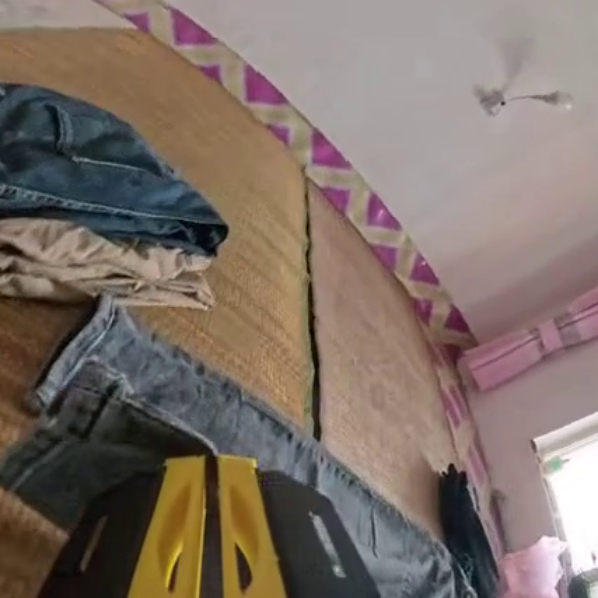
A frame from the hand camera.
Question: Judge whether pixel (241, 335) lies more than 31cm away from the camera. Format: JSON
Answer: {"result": true}

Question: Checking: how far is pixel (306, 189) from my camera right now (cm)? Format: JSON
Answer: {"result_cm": 189.3}

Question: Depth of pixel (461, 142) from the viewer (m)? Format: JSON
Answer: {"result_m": 2.141}

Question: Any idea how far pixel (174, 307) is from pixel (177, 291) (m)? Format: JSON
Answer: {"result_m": 0.024}

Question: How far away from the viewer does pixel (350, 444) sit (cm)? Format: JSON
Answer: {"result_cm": 80.5}

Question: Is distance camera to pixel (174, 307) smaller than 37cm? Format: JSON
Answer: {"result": false}

